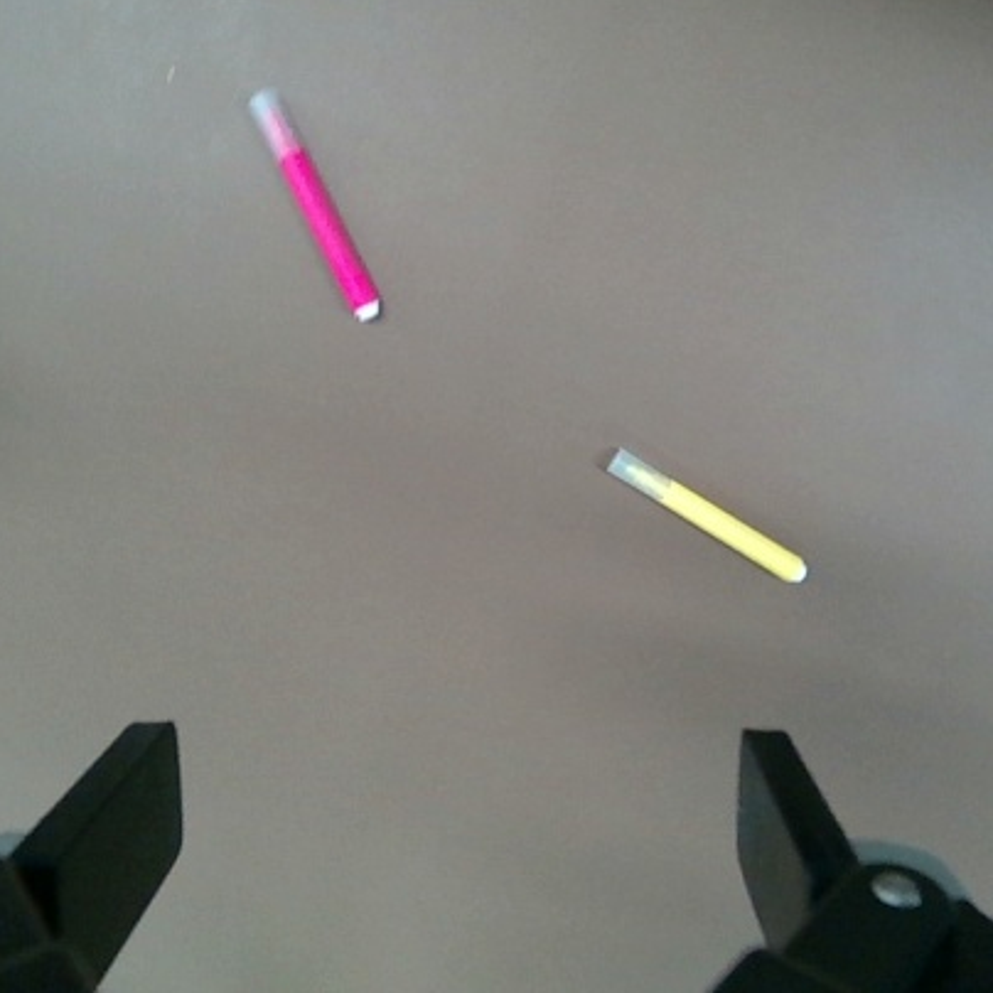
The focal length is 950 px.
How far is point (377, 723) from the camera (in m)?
0.580
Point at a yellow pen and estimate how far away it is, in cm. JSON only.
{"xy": [627, 465], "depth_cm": 55.4}
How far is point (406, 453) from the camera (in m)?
0.554
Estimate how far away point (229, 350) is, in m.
0.544
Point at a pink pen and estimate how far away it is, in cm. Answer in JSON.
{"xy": [298, 170], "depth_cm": 52.1}
